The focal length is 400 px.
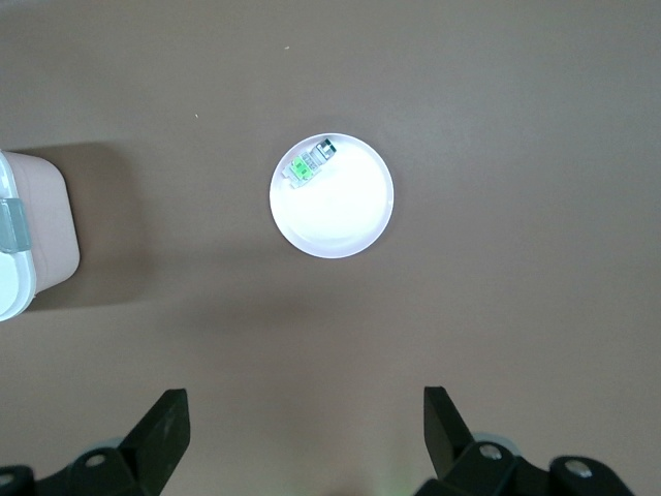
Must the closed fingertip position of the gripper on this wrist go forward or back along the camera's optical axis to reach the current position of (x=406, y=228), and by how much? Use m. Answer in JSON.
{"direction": "forward", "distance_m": 0.452}

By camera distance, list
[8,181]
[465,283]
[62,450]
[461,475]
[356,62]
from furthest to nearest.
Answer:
[62,450]
[465,283]
[356,62]
[8,181]
[461,475]

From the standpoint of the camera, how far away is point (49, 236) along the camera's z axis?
554 millimetres

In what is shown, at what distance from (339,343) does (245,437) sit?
238 millimetres

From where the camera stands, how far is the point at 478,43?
1.865ft

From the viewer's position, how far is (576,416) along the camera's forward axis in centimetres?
65.7

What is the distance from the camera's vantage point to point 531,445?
26.35 inches

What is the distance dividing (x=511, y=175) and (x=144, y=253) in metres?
0.58

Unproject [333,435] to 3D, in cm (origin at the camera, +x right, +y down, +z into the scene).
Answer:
(0.1, 31.7, 68.0)

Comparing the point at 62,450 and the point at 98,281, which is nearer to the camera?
the point at 98,281

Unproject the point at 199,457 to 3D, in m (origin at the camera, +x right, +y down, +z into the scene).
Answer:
(-0.233, 0.364, 0.696)

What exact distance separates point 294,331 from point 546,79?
0.54 metres

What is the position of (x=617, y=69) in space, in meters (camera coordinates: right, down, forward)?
(0.407, -0.258, 0.567)

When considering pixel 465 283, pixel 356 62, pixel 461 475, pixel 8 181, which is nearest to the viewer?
pixel 461 475

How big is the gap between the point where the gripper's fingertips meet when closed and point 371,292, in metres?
0.48

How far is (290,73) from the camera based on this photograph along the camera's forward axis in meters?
0.58

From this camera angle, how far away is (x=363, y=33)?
0.57m

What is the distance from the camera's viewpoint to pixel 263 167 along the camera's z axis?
609 mm

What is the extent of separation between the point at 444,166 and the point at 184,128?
1.303 ft

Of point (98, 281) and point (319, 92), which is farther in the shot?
point (98, 281)

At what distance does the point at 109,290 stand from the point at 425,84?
0.59 meters

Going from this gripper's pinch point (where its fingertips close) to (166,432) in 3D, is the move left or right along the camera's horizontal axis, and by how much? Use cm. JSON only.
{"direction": "left", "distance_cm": 4.3}

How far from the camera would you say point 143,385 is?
67.7cm

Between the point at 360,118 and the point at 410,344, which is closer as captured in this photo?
the point at 360,118

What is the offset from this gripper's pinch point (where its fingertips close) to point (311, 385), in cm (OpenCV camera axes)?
(-2.5, 16.7, 50.2)

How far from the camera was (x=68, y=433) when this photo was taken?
0.70m

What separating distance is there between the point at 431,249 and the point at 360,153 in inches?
7.18
